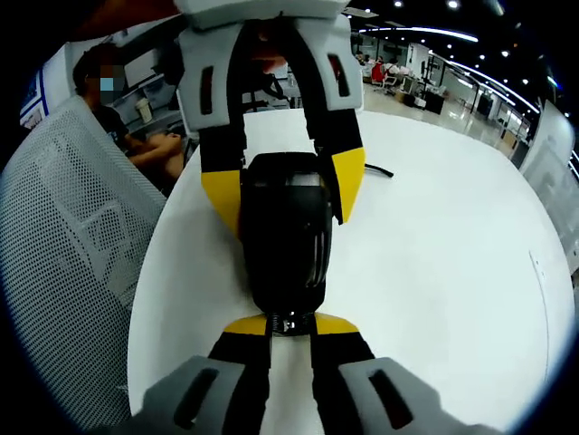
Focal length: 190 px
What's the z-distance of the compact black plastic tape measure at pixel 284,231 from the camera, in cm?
Somewhere near 8.9 cm.
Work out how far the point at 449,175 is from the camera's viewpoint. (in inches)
The camera is 9.4 in from the point at 449,175.
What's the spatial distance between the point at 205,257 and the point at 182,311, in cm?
5.3 cm or so.
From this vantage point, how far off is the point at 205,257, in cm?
15.7 cm from the camera.
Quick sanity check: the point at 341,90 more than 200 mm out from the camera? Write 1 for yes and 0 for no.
0
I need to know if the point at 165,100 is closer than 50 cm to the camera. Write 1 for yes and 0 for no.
0
